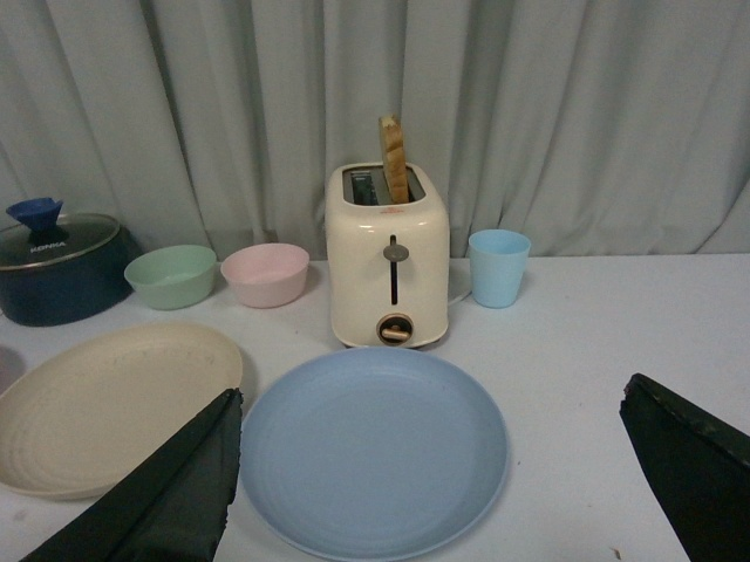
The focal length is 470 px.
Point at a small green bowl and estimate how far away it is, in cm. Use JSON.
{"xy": [185, 283], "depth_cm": 60.3}
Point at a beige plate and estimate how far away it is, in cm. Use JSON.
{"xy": [84, 416], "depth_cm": 45.1}
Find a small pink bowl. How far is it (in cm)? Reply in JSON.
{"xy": [272, 287], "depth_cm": 59.4}
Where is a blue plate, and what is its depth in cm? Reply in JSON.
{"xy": [373, 459], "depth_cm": 39.7}
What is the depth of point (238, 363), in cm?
48.3
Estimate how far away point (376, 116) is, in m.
0.603
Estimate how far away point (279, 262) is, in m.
0.673
